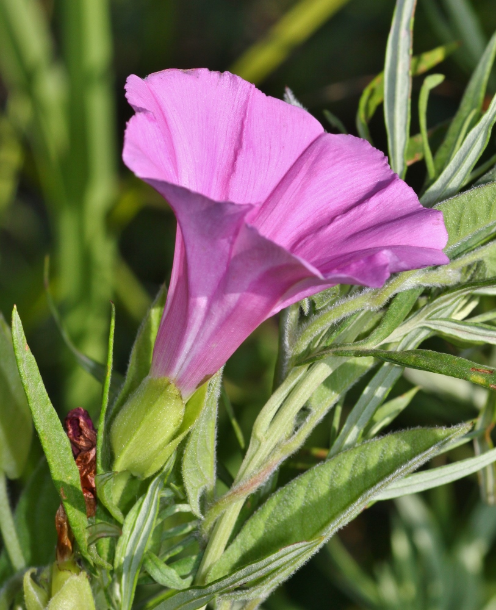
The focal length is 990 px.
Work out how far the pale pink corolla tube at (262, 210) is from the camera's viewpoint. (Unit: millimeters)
153 mm

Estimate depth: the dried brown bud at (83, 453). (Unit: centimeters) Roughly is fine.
14 cm

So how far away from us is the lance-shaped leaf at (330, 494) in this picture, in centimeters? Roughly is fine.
14 cm

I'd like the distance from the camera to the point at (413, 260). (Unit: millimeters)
132 mm

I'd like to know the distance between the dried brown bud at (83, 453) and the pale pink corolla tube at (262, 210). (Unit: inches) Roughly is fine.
2 in

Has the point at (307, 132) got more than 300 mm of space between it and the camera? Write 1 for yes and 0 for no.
0

